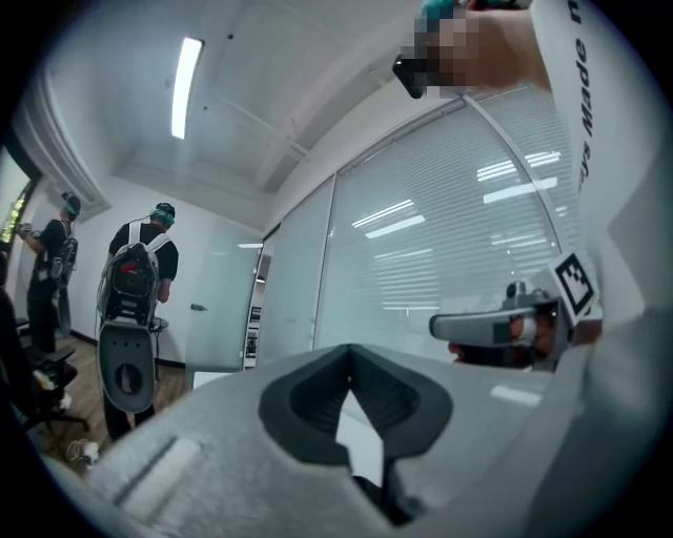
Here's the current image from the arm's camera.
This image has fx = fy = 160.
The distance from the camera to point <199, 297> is 192.0 cm.
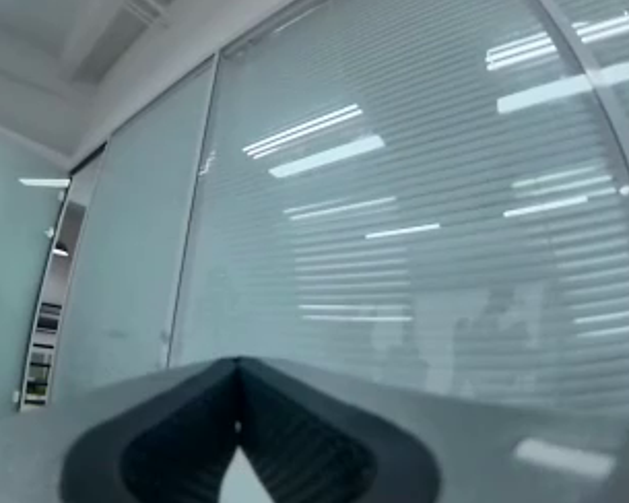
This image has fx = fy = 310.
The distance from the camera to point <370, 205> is 84.8 cm.
